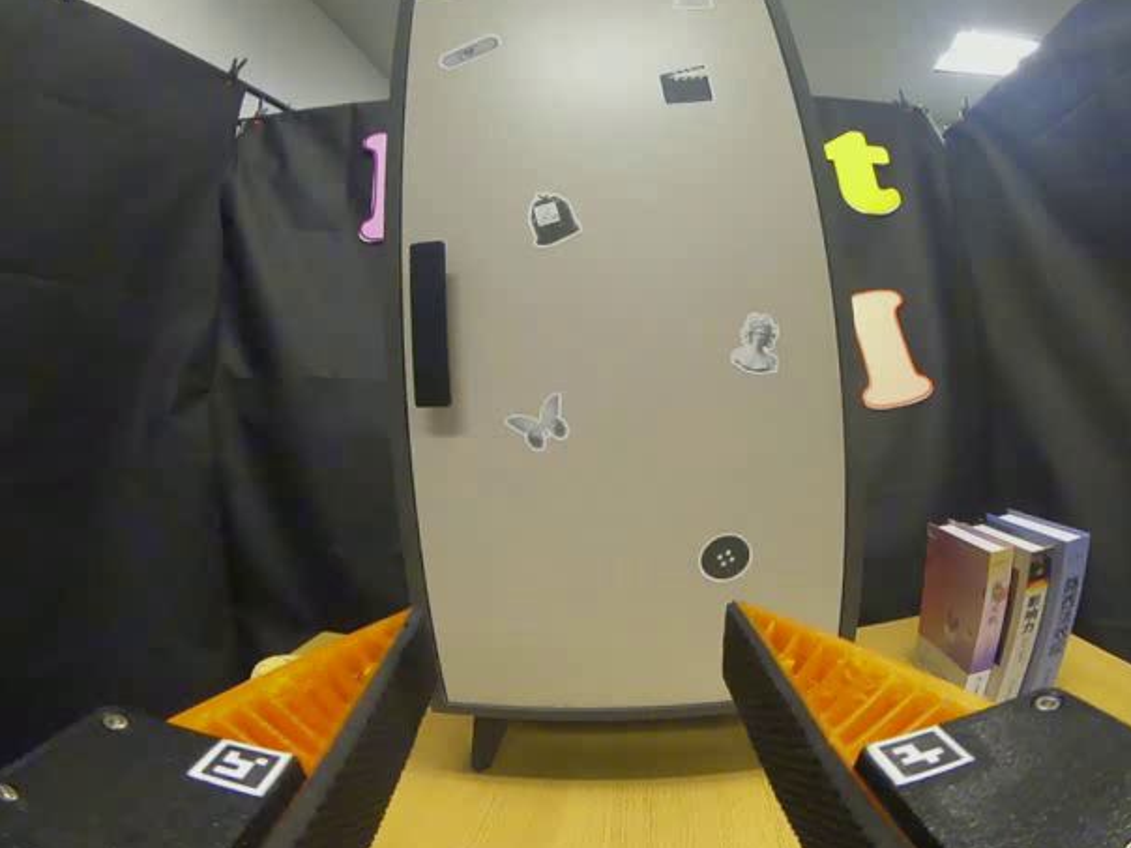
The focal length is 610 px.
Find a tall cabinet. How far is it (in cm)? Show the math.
Location: (615, 350)
Endpoints: (408, 374), (841, 341)
Size in pixels = sqrt((841 - 408)^2 + (374 - 341)^2) = 434 px
True size: about 34.9 cm
Distance from the camera = focal length * true size / size in pixels = 610 * 34.9 / 434 = 49.1 cm
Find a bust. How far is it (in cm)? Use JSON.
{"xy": [757, 345], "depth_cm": 47.8}
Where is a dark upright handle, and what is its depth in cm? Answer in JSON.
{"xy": [431, 326], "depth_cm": 45.5}
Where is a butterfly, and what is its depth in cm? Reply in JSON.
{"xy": [542, 425], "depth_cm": 47.7}
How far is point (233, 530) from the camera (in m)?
1.012
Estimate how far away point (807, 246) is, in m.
0.481
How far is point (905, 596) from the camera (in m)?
1.099
